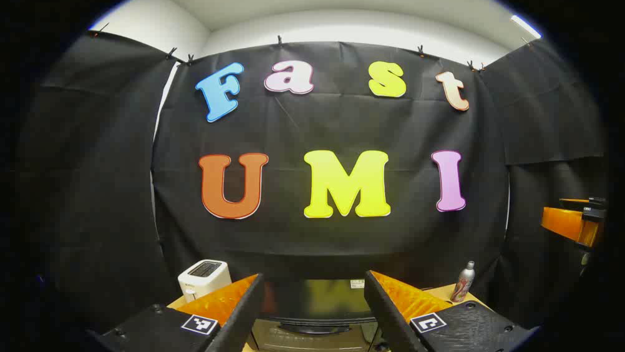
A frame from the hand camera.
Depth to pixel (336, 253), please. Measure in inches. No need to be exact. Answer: 25 inches
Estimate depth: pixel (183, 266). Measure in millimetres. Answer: 634 millimetres
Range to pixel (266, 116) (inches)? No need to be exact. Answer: 30 inches
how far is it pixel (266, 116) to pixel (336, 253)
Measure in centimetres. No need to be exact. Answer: 65 centimetres
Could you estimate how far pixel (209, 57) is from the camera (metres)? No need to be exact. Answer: 0.81 metres
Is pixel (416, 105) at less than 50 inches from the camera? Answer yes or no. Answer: yes
